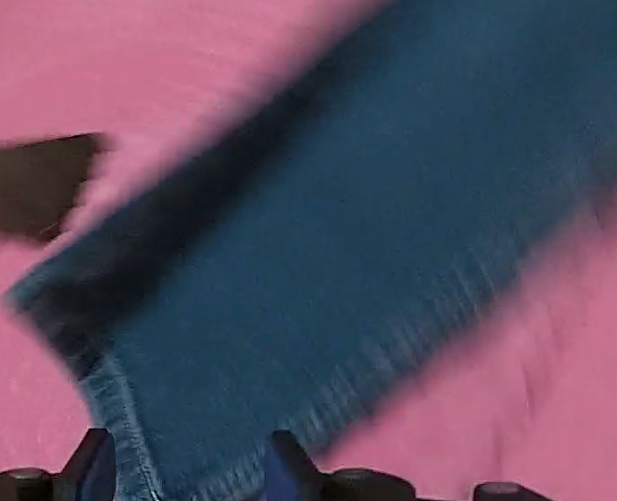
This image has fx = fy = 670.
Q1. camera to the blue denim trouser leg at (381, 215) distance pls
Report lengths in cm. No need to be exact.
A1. 26 centimeters.

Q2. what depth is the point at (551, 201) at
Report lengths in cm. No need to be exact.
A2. 22 centimeters.

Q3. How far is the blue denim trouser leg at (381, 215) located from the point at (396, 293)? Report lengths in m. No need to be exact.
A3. 0.04 meters.

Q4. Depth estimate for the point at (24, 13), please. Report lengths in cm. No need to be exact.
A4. 68 centimeters.

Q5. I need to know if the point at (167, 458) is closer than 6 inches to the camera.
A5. No.

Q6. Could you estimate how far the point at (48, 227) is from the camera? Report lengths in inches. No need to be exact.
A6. 15 inches.

